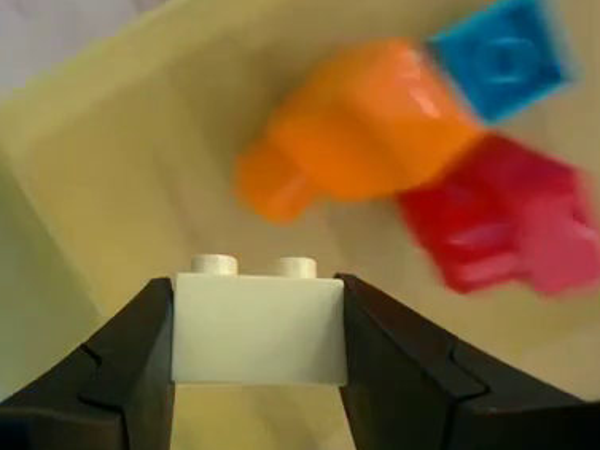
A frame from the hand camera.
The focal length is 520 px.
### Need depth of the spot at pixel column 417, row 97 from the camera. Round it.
About 13 centimetres from the camera.

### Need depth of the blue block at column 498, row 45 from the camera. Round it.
About 17 centimetres from the camera.

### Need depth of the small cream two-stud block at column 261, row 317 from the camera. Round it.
About 10 centimetres from the camera.

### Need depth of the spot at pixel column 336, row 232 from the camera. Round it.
About 20 centimetres from the camera.

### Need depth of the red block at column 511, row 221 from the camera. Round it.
About 14 centimetres from the camera.

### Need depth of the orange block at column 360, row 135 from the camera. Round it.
About 13 centimetres from the camera.

